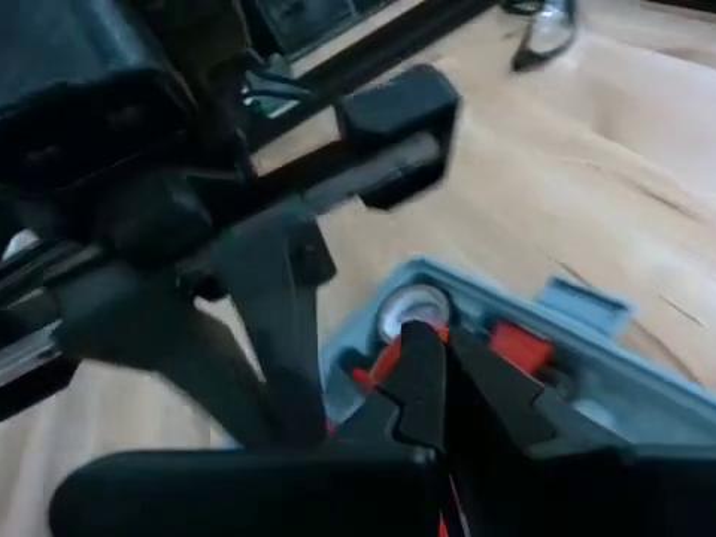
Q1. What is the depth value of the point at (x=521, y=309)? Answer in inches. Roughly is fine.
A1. 8 in.

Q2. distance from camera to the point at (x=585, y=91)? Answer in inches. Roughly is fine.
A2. 13 in.

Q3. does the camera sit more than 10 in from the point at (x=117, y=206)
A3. Nope.

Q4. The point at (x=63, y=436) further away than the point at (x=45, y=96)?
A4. Yep.

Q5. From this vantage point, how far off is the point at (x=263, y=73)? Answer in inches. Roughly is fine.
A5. 21 in.

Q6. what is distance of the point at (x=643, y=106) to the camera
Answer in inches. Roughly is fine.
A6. 12 in.

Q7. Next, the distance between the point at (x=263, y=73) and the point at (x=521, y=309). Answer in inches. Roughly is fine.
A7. 17 in.

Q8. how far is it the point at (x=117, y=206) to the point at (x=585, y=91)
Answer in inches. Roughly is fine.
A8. 13 in.

